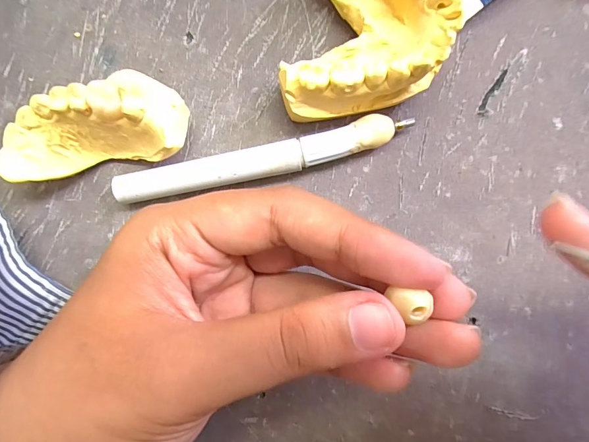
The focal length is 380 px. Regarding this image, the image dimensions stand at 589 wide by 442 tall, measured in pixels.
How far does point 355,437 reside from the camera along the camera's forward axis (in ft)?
0.49

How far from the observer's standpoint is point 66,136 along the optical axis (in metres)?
0.14

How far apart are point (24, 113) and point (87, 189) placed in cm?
3.6

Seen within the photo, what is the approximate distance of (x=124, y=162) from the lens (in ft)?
0.49

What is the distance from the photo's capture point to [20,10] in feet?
0.49

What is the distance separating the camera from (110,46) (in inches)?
5.91

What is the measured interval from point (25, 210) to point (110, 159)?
0.145 feet

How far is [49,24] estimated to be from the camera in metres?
0.15

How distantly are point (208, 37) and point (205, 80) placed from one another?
0.055 ft

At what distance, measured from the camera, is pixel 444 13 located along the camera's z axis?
4.84 inches

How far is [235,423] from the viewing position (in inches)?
5.90

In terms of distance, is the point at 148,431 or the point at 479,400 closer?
the point at 148,431

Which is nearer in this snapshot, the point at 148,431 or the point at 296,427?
the point at 148,431

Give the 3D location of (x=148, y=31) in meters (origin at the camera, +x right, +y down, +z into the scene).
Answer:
(-0.060, -0.078, 0.150)

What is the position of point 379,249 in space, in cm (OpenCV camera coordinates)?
(2.0, 0.7, 9.0)

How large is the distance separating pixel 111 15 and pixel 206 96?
5.3 cm

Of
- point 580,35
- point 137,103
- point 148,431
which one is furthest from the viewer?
point 580,35

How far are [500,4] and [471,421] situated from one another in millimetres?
158

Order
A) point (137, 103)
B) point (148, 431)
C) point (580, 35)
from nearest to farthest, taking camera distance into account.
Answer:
point (148, 431) → point (137, 103) → point (580, 35)

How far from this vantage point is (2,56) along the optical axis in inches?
5.95

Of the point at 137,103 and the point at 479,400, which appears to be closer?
the point at 137,103

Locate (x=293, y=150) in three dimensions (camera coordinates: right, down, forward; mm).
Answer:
(0, -26, 138)

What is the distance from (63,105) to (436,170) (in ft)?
0.45
